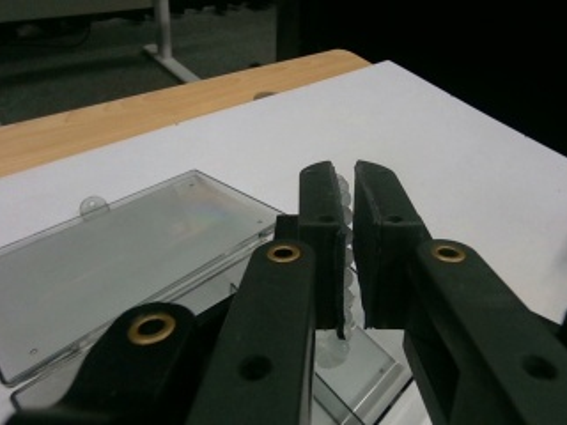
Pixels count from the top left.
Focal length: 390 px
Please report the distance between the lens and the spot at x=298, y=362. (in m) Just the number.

0.053

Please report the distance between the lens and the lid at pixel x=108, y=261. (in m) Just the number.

0.285

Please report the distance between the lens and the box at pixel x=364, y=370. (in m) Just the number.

0.250

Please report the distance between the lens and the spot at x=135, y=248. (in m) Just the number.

0.296

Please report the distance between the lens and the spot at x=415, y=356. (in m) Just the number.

0.080

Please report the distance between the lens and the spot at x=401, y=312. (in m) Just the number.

0.088

